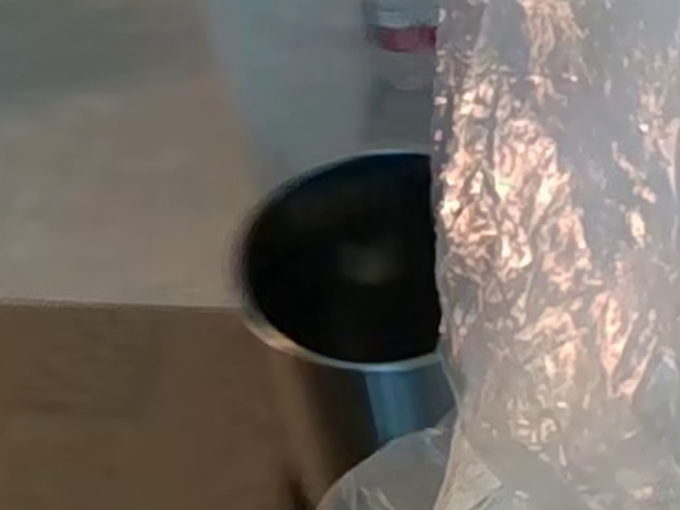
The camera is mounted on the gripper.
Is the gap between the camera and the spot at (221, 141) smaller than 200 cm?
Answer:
Yes
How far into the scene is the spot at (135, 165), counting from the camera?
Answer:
119.9 cm
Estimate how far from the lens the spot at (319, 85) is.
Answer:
96.7 cm
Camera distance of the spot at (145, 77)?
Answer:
132.1 cm
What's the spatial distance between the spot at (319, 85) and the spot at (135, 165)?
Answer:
32.1 cm
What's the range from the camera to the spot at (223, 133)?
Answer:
122.0 cm
